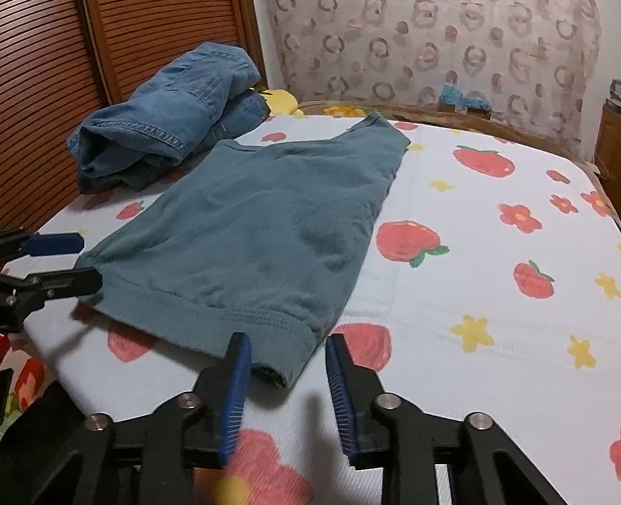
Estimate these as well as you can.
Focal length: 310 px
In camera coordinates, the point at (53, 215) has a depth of 65.6 centimetres.
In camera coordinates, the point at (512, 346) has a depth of 13.5 centimetres.
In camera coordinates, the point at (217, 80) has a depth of 37.1 centimetres.
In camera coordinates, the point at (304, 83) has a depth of 203.2 centimetres.
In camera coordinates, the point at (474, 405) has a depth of 11.5 centimetres.
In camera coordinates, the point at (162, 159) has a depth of 33.1 centimetres.
